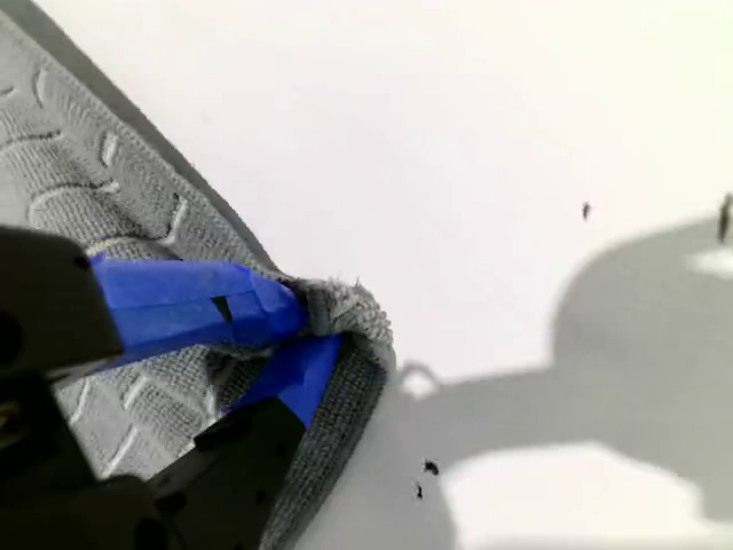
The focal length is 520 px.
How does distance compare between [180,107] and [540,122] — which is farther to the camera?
[180,107]

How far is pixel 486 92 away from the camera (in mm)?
107

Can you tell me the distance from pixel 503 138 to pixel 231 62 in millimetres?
71

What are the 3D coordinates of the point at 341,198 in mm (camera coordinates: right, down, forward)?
(-7, -19, 131)

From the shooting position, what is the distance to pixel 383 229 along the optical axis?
0.129 metres

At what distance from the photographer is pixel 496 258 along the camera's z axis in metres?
0.118

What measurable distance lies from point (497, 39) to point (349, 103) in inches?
1.40

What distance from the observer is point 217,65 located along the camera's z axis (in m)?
0.134

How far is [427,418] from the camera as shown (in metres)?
0.142

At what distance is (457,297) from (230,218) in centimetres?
7.0

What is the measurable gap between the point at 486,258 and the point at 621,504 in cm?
6.7

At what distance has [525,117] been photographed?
0.344 ft

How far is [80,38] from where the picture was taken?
0.150 metres

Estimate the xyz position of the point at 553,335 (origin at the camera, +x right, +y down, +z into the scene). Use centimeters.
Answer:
(4.2, 1.4, 11.8)

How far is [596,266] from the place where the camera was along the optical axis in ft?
0.355

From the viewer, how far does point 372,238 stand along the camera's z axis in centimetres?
13.1

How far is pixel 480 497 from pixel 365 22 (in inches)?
4.85

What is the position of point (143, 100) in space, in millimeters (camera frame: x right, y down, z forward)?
(-65, -50, 149)

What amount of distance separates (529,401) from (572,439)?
0.013 metres
